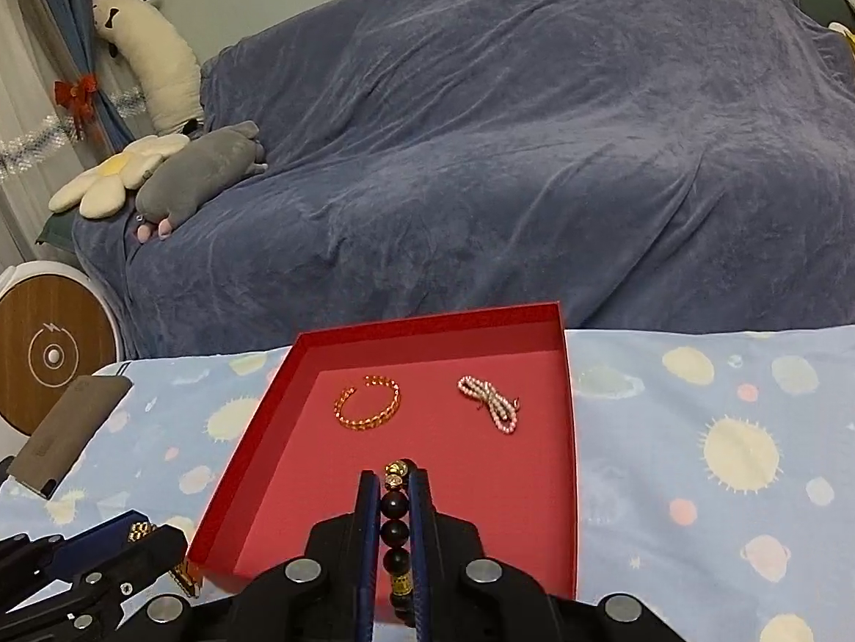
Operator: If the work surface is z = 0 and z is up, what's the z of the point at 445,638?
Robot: 187 mm
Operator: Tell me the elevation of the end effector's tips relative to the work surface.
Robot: 156 mm
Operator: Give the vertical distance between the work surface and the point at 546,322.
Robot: 31 mm
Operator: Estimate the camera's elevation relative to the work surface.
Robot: 264 mm
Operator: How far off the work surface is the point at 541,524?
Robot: 0 mm
